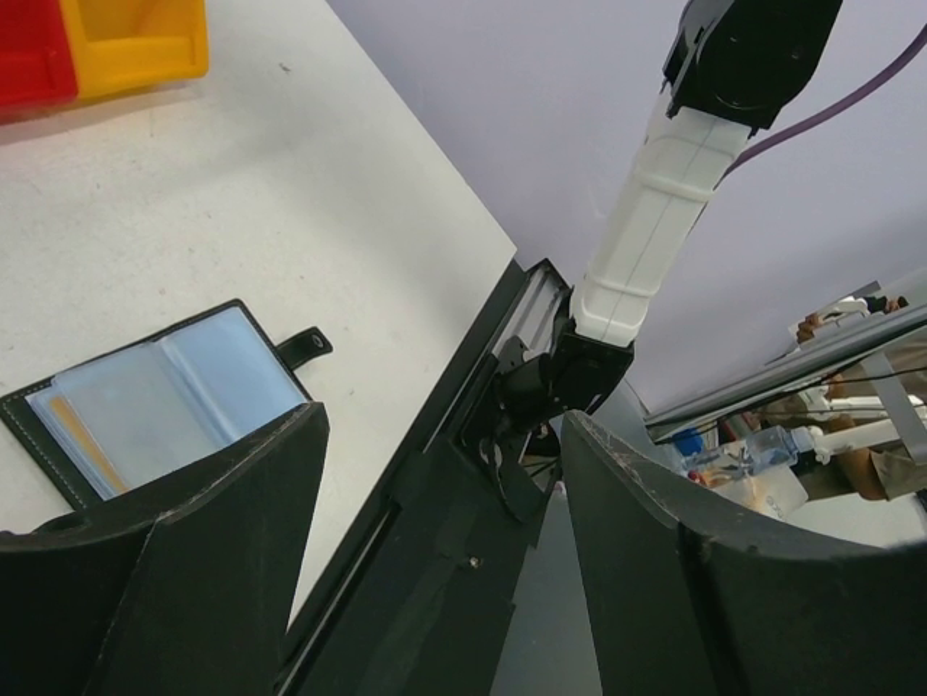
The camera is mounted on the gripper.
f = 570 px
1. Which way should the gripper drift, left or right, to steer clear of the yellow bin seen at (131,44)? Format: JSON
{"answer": "right"}
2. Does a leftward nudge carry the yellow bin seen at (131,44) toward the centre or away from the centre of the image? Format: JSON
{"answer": "away from the centre"}
